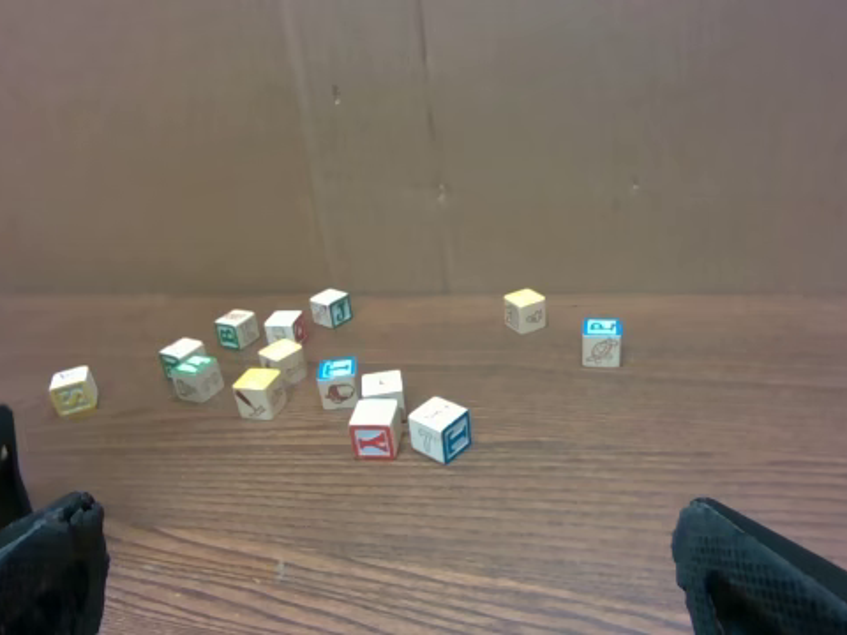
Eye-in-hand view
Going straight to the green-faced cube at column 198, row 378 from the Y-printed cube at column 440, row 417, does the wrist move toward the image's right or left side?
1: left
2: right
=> 1: left
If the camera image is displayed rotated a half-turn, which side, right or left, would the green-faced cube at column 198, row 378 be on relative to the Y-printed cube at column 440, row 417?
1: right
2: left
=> 1: right
